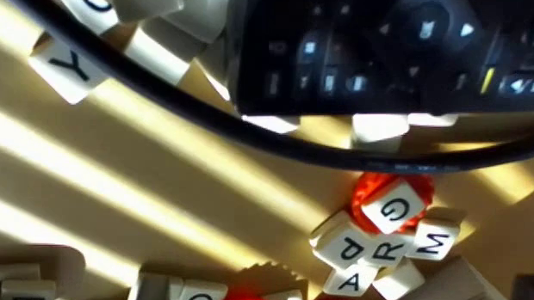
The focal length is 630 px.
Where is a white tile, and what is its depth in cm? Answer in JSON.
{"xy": [394, 203], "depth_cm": 23.5}
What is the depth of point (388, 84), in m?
0.182
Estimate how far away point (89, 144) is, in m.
0.205
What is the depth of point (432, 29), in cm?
17.3
